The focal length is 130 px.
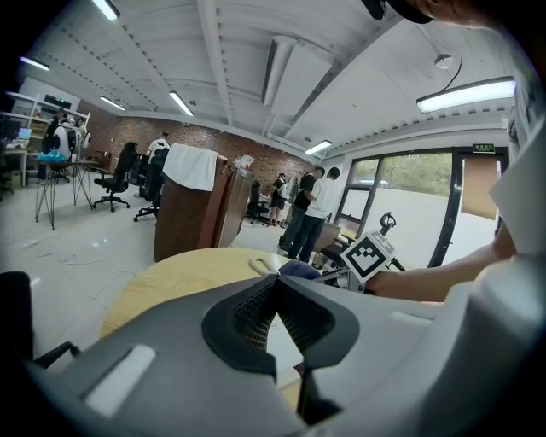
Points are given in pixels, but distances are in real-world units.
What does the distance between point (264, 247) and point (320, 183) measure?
133.9cm

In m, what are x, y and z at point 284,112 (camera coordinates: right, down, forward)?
(0.209, -2.027, 2.148)

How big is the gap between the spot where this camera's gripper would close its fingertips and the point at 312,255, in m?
2.279

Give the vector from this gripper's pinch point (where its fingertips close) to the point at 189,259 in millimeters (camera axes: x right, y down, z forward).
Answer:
(-235, 67, 191)

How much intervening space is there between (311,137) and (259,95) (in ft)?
6.187

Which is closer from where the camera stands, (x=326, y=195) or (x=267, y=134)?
(x=326, y=195)

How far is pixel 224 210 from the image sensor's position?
39.60 inches

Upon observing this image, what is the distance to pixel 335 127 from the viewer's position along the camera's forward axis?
249.8cm

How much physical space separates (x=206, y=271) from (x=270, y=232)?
2.691 m

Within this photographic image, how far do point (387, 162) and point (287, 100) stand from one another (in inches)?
96.90

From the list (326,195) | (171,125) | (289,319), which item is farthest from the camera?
(171,125)

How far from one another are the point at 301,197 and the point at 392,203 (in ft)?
6.213

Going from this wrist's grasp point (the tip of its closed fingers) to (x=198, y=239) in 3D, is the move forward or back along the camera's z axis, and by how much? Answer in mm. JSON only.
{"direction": "forward", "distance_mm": 640}

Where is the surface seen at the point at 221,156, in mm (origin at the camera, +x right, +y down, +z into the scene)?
(-308, -340, 686)

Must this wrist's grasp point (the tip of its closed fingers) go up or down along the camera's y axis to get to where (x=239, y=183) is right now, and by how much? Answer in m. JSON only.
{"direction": "up", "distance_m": 0.339}

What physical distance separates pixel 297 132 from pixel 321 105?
136.2 centimetres

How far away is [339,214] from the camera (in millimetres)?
3348

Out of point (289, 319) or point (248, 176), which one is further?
point (248, 176)

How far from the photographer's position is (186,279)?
233 millimetres

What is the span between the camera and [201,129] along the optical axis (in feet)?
11.130

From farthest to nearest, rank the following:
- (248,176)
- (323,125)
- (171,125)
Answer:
1. (171,125)
2. (323,125)
3. (248,176)

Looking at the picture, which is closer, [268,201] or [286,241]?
[286,241]

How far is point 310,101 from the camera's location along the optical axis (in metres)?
1.855

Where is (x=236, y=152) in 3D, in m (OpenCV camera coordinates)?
(-1.179, -1.976, 3.765)

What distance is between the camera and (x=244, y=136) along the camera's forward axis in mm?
3729

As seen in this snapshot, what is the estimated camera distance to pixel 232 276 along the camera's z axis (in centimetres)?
30.1

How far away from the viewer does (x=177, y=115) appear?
3023 mm
